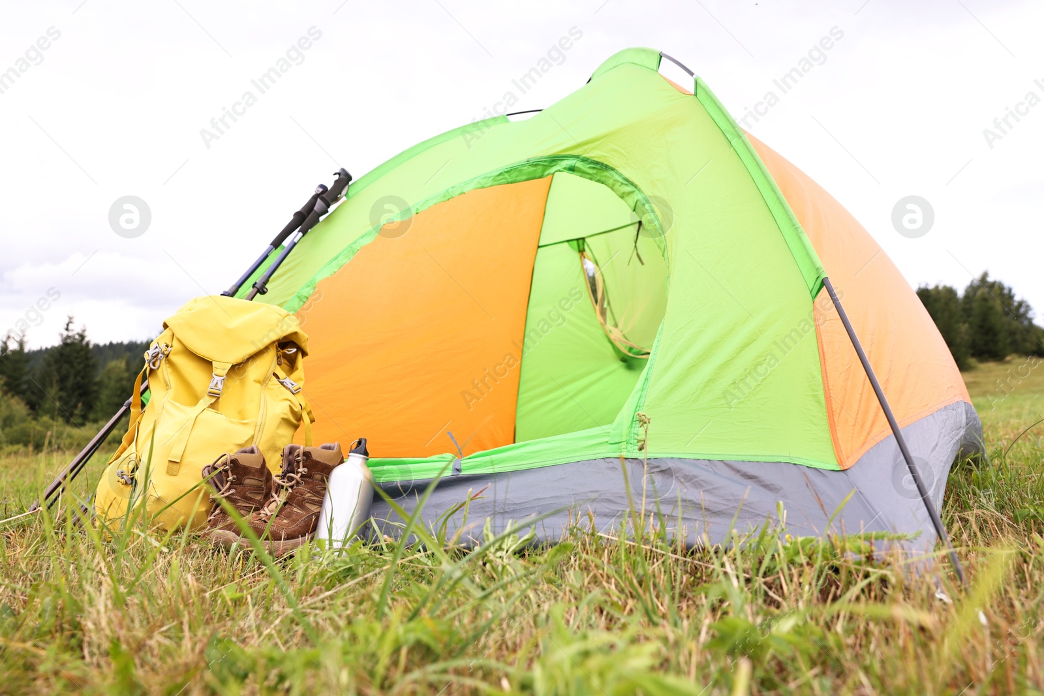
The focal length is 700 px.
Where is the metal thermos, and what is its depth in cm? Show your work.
Position in the image: (347, 498)
Opposite edges: (332, 548), (363, 438)
Size in pixels = sqrt((363 - 332)^2 + (548 - 438)^2) = 114 px
Real size: about 22.0 cm
Depth = focal length * real size / size in pixels = 700 * 22.0 / 114 = 135.1 cm
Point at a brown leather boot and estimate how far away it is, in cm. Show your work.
Position in the image: (297, 497)
Opposite edges: (271, 549), (327, 443)
Size in pixels = sqrt((327 - 271)^2 + (549 - 443)^2) = 120 px
Real size: about 23.2 cm
Depth = focal length * real size / size in pixels = 700 * 23.2 / 120 = 135.3 cm
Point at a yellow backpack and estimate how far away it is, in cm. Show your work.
Position in the image: (207, 407)
Opposite edges: (115, 518), (280, 309)
Size in pixels = sqrt((280 - 115)^2 + (518 - 309)^2) = 266 px
Real size: about 57.2 cm
Depth = focal length * real size / size in pixels = 700 * 57.2 / 266 = 150.5 cm
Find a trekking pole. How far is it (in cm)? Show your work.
Position in the image: (259, 287)
Opposite edges: (34, 509), (350, 174)
Size in pixels = sqrt((350 - 34)^2 + (509 - 174)^2) = 461 px
Real size: about 128.9 cm
Depth = focal length * real size / size in pixels = 700 * 128.9 / 461 = 195.7 cm
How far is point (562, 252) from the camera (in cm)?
240.1
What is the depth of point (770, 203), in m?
1.468
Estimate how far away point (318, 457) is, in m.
1.361
